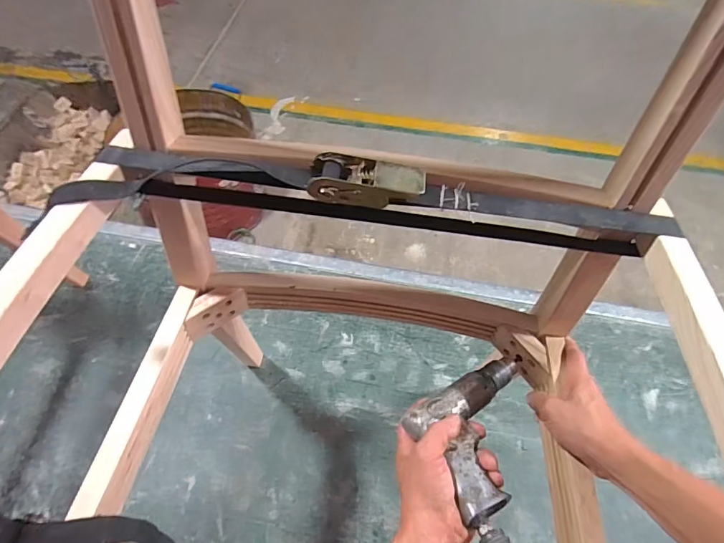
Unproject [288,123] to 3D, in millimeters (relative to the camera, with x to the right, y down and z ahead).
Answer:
(-389, -784, 2321)

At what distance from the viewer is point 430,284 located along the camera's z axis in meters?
1.056

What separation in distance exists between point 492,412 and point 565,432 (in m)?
0.459

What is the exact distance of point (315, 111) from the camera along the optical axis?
2349mm

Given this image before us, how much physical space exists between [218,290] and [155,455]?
465 mm

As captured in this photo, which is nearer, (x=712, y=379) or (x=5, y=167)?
(x=712, y=379)

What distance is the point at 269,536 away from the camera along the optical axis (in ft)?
2.476

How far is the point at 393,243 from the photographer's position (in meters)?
1.951

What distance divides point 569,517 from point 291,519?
1.648 ft

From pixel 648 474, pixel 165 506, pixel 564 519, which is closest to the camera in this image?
pixel 648 474

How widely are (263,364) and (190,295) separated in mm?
416

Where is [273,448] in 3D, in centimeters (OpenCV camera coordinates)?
(-17.0, 33.9, 84.1)

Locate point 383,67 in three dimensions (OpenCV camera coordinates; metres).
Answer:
(0.125, -1.207, 2.592)

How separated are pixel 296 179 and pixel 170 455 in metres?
0.673

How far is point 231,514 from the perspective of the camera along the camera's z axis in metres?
0.772

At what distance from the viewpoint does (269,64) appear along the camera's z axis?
2.560m

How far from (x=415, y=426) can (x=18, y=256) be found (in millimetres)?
388

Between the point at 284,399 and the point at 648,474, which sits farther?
the point at 284,399

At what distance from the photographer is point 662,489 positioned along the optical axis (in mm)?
384

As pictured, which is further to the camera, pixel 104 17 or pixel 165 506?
pixel 165 506

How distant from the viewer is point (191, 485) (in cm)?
79.9

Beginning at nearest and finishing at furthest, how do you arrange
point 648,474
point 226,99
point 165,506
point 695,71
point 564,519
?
point 695,71 < point 648,474 < point 564,519 < point 165,506 < point 226,99

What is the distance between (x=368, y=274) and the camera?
3.525ft
